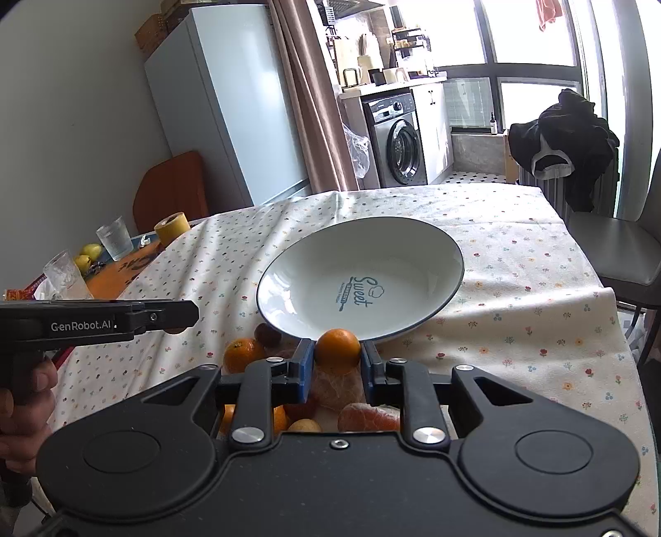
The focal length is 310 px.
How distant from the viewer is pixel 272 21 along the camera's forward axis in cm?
97.1

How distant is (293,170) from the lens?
127.5 centimetres

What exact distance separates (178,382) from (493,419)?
0.085 m

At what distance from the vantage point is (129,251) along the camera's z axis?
69.1cm

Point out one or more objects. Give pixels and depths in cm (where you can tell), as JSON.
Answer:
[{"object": "dark reddish fruit", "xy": [267, 333]}, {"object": "peeled mandarin", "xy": [366, 417], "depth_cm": 18.7}, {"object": "small yellowish fruit", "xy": [304, 426]}, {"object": "small orange mandarin", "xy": [337, 350], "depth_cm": 13.4}]

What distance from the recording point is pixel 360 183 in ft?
5.369

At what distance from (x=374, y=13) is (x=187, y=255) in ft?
9.629

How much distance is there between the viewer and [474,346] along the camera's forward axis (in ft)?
0.765

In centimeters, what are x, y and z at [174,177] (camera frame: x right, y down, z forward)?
(-70.3, -40.3, 114.1)

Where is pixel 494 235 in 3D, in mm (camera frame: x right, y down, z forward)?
(197, -47, 355)

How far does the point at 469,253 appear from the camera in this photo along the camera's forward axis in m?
0.338

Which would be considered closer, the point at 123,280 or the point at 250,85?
the point at 123,280

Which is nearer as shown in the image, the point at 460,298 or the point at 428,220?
the point at 460,298

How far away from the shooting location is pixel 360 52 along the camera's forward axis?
2.058 m

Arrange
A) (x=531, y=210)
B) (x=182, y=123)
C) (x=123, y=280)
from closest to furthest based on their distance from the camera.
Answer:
(x=531, y=210)
(x=123, y=280)
(x=182, y=123)

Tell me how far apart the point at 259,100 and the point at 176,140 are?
0.463 metres

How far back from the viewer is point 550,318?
218 mm

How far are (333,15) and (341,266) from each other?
5.711 feet
